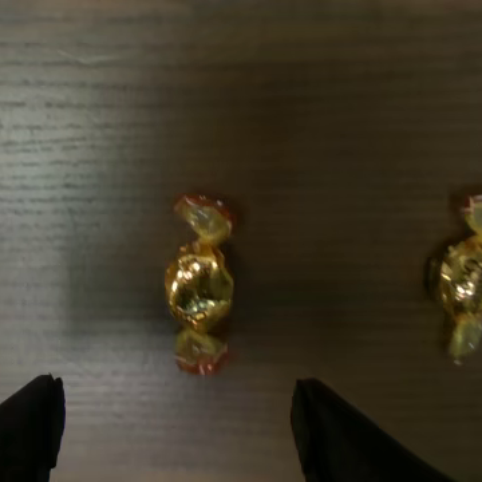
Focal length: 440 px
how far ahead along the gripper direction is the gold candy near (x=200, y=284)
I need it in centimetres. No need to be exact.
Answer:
3
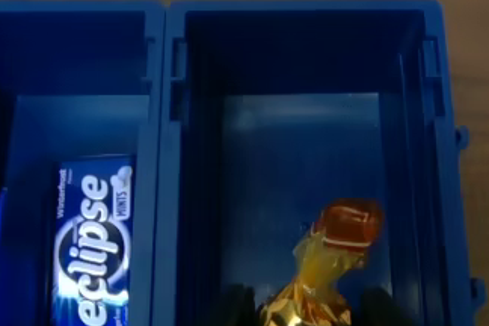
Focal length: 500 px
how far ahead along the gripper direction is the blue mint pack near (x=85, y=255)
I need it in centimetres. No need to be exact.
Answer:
8
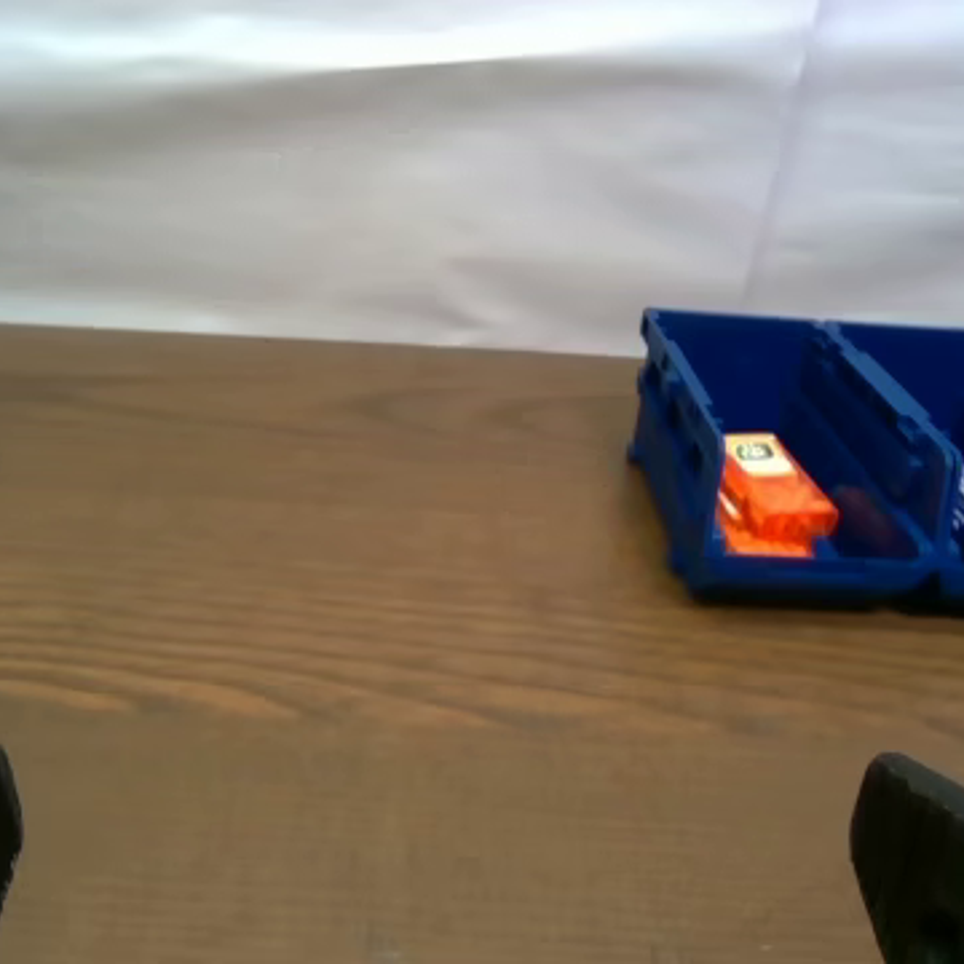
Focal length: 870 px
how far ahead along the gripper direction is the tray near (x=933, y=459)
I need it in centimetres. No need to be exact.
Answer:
27
